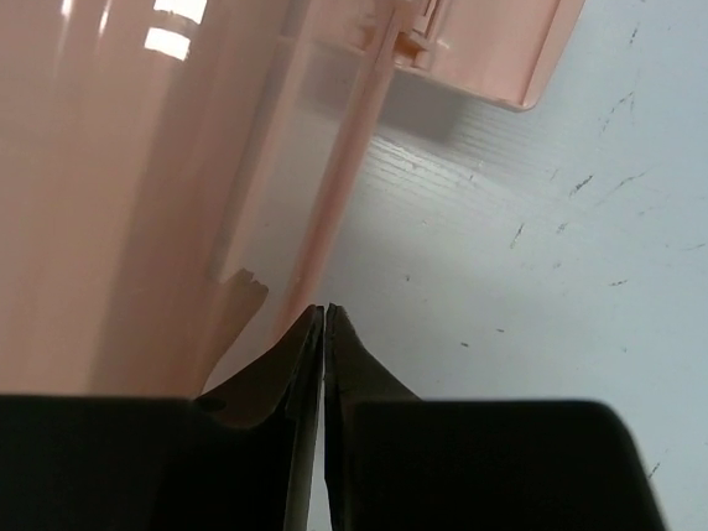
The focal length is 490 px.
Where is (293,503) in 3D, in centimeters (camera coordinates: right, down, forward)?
(-0.9, 3.5, 7.2)

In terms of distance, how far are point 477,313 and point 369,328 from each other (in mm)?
62

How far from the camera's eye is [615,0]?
25.0 centimetres

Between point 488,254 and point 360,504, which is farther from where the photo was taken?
point 488,254

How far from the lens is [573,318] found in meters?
0.280

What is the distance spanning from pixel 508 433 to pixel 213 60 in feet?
0.867

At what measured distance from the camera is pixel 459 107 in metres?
0.260

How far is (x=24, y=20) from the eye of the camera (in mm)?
245

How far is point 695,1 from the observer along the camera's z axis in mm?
251

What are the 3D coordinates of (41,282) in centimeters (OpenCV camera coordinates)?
(-17.7, 1.0, 26.8)

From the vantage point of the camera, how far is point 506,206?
26.9 centimetres

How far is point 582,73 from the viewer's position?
0.842 feet

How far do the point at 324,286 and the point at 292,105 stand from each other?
0.101 m

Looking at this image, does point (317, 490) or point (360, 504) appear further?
point (317, 490)

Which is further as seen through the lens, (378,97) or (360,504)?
(378,97)

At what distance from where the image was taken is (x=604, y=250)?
27.3 centimetres

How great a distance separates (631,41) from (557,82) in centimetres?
4.3

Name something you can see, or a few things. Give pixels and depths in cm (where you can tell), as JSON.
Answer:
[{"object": "toolbox", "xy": [135, 145], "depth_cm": 25.9}, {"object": "small clasp", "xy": [420, 9]}]
